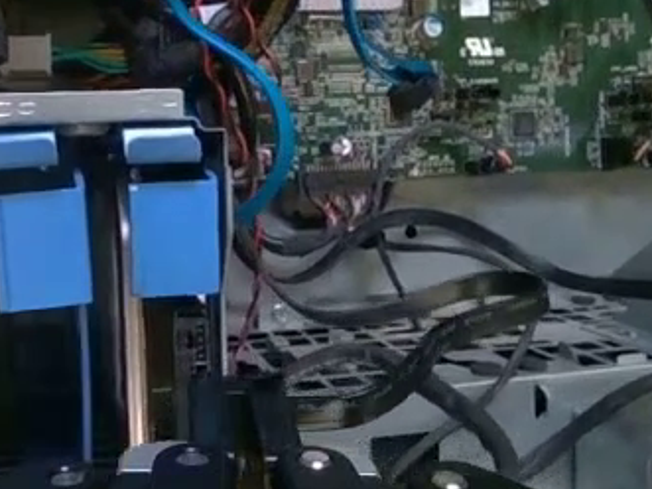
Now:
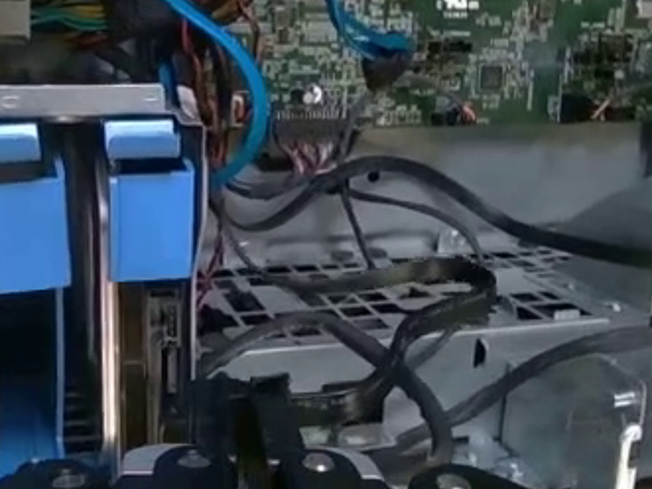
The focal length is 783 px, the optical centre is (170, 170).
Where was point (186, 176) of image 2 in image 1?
[208, 185]
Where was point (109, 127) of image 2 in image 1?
[128, 133]
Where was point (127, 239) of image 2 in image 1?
[149, 249]
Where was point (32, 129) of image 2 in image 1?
[49, 136]
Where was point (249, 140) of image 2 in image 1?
[275, 168]
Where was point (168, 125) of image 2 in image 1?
[188, 131]
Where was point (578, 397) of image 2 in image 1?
out of view
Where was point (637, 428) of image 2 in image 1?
out of view
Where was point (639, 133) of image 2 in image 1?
out of view
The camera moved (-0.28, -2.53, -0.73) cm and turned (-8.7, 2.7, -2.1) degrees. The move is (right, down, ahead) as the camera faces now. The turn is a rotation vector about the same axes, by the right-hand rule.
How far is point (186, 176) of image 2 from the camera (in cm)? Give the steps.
Same point in image 1: (208, 185)
Lens distortion: small
Corrected for the turn = (208, 185) rotated by (8.7, -2.7, 2.1) degrees = (173, 66)
Parallax in y = 66 − 176 = -110 px
Pixels from centre = 66 − 170 = -104 px
Depth = (focal length × move down − pixels from centre × move ahead) / parallax = (783 × (-2.53) − (-104) × (-0.73)) / (-110) = (-1980.99 − 75.92) / (-110) = -2056.91 / (-110) = 18.7 cm
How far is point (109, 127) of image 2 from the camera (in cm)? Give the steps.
Same point in image 1: (128, 133)
Lens distortion: small
Corrected for the turn = (128, 133) rotated by (8.7, -2.7, 2.1) degrees = (93, 9)
Parallax in y = 9 − 127 = -118 px
Pixels from centre = 9 − 170 = -161 px
Depth = (focal length × move down − pixels from centre × move ahead) / parallax = (783 × (-2.53) − (-161) × (-0.73)) / (-118) = (-1980.99 − 117.53) / (-118) = -2098.52 / (-118) = 17.8 cm
